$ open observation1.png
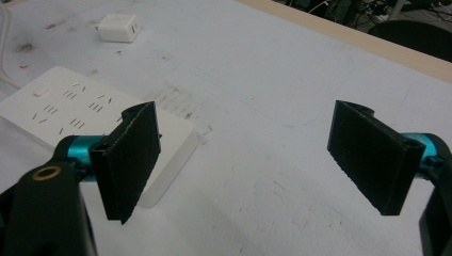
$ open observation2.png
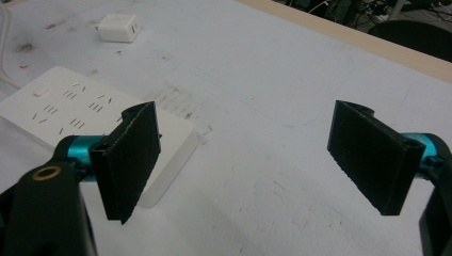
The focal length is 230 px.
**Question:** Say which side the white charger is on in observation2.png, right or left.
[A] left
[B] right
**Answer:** A

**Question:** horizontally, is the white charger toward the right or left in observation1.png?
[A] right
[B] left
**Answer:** B

